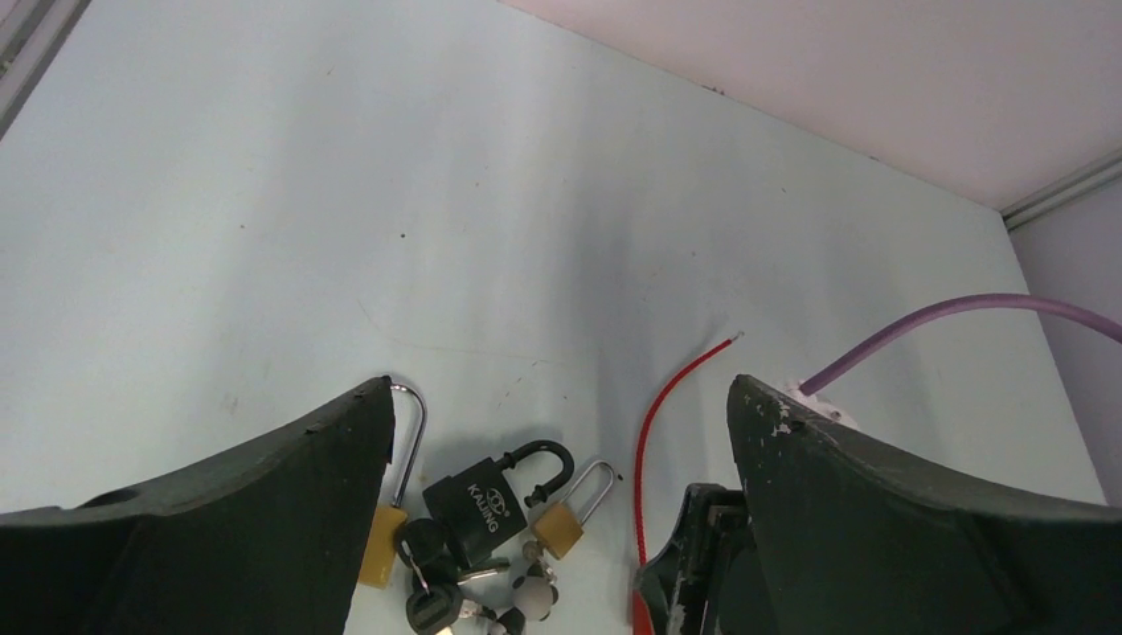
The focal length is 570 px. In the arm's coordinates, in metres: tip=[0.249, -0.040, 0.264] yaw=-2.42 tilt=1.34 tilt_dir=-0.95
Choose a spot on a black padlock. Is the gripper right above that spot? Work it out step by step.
Black padlock: pixel (469, 499)
Where the gripper would land: (410, 512)
Error right in the picture ~ 0.032 m
Error up in the picture ~ 0.006 m
Picture right, in the arm's axes = (cos(yaw), sin(yaw)) = (cos(-2.42), sin(-2.42)) = (-0.751, -0.661)
Picture up, in the arm's axes = (-sin(yaw), cos(yaw)) = (0.661, -0.751)
Move = error right * picture right + error up * picture up = 0.032 * (-0.751, -0.661) + 0.006 * (0.661, -0.751) = (-0.020, -0.026) m
Goal = tip + move = (0.249, -0.040) + (-0.020, -0.026) = (0.229, -0.066) m
Length of the move = sqrt((-0.020)**2 + (-0.026)**2) = 0.033 m
Lined up (within 0.02 m)? 0.033 >= 0.02, so no
